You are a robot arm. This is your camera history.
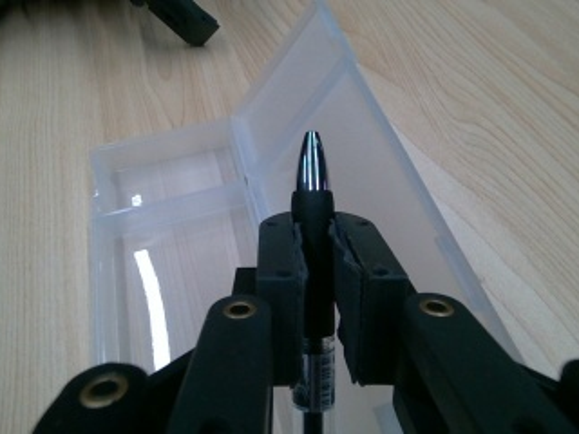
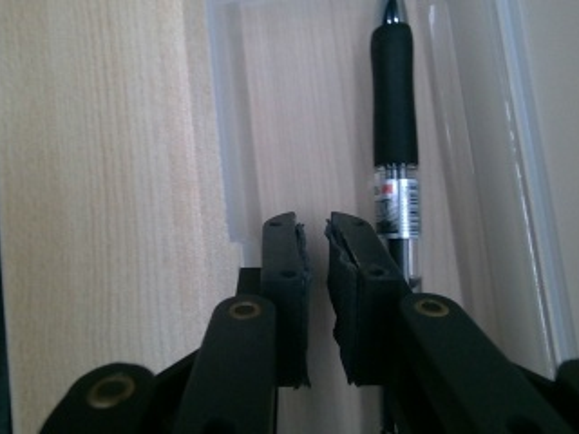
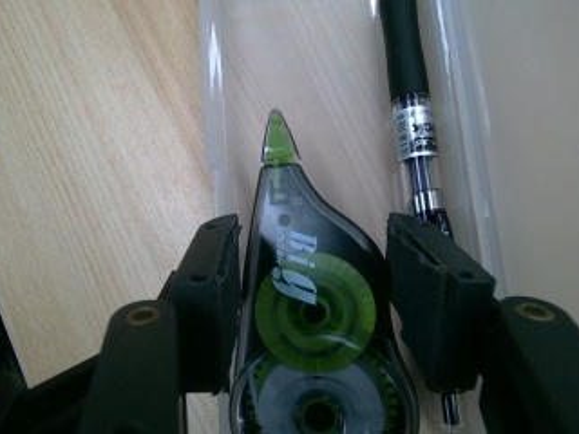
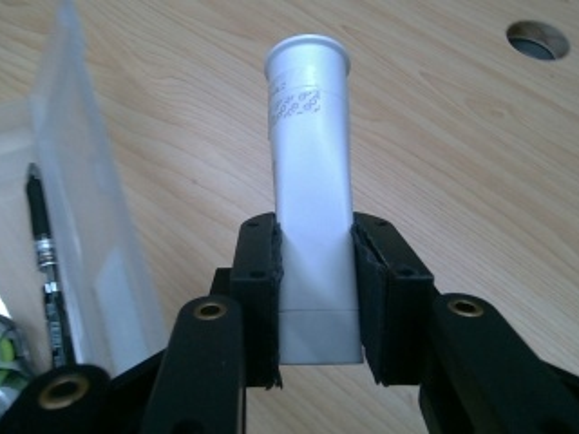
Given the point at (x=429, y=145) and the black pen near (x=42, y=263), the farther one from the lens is the point at (x=429, y=145).
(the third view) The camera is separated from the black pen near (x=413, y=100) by 12.0 centimeters.
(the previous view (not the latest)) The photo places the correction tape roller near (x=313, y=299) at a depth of 8.7 centimeters.
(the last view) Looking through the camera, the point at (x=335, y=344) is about 8.5 centimeters away.
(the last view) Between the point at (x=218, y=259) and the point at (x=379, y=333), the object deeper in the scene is the point at (x=218, y=259).
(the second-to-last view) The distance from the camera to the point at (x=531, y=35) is 13.0 centimeters.
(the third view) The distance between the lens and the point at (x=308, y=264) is 8.8 centimeters.
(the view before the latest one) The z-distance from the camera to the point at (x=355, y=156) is 12.9 centimeters.
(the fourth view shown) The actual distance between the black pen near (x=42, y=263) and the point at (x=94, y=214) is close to 3.8 centimeters.
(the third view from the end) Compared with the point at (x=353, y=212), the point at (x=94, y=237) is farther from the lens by 2.3 centimeters.
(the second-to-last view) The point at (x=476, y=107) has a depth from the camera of 12.8 centimeters.
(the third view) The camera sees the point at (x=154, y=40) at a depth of 14.0 centimeters.
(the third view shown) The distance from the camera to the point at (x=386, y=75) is 13.2 centimeters.
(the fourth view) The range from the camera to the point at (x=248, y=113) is 26.7 centimeters.
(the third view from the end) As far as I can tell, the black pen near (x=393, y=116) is 8.9 centimeters from the camera.
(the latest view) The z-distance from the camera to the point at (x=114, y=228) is 22.1 centimeters.
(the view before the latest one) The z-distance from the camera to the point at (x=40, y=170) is 13.7 centimeters.
